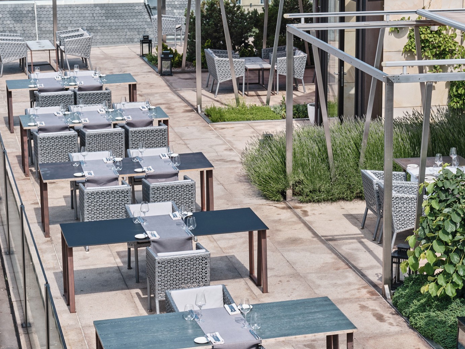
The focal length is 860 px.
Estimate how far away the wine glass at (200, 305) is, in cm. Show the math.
Edges: (200, 292), (200, 322)
True size ≈ 24.8 cm
Size in the image = 322 − 292 = 30 px
Distance = focal length × true size ÷ size in the image = 860 × 24.8 ÷ 30 = 710.9 cm
